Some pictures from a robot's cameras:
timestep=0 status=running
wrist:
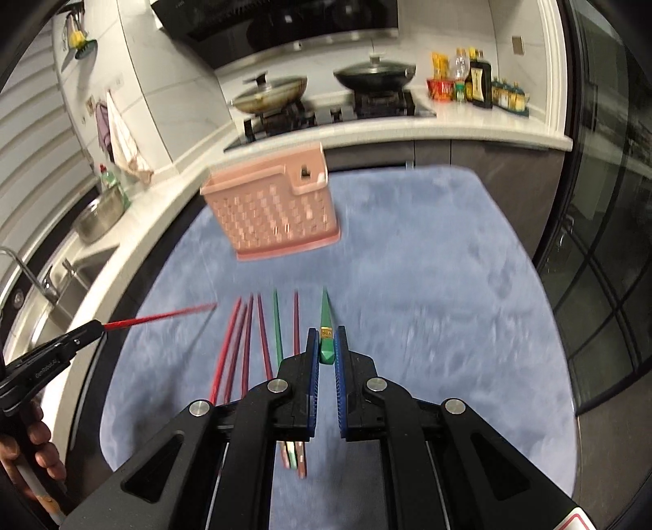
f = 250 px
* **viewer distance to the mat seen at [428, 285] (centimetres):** 31
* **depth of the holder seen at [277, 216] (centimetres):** 36
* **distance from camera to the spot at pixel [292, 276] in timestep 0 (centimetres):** 38
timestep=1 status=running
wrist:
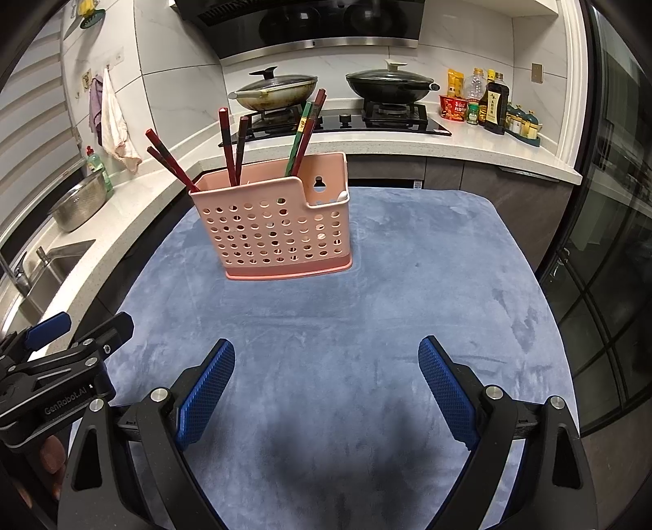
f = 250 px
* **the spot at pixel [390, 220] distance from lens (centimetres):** 42
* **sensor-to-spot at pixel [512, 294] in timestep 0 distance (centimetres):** 27
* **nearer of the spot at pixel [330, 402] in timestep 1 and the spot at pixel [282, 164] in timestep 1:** spot at pixel [330, 402] in timestep 1
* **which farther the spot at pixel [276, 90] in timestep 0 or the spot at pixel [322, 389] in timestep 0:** spot at pixel [276, 90] in timestep 0
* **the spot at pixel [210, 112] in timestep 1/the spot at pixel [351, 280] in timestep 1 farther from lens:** spot at pixel [210, 112] in timestep 1
